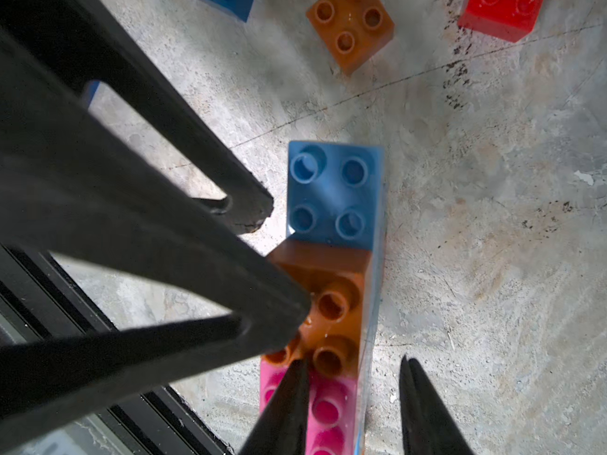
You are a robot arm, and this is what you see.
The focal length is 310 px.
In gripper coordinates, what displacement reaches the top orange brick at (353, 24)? Right: 0.3 cm, up: 9.0 cm, forward: 10.6 cm
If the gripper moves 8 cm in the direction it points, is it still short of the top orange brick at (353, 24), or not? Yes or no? Yes
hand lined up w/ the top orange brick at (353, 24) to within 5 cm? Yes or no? No
